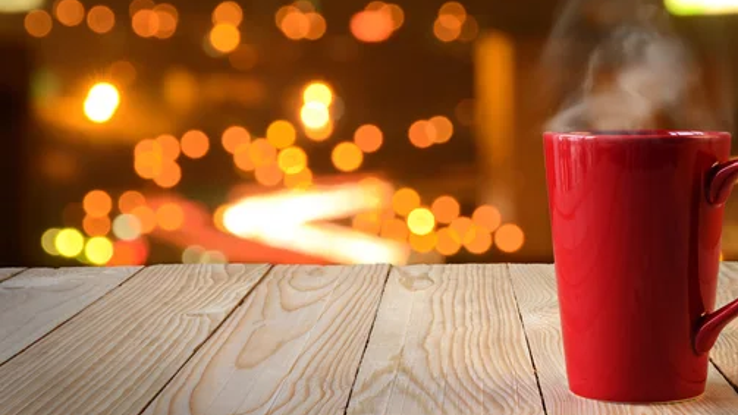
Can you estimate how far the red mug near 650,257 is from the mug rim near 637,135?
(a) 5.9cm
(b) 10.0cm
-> a
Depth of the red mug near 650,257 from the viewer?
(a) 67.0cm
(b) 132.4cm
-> a
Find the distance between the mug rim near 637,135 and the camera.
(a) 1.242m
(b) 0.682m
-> b
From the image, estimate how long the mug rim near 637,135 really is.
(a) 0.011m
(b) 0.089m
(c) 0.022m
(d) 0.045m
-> b
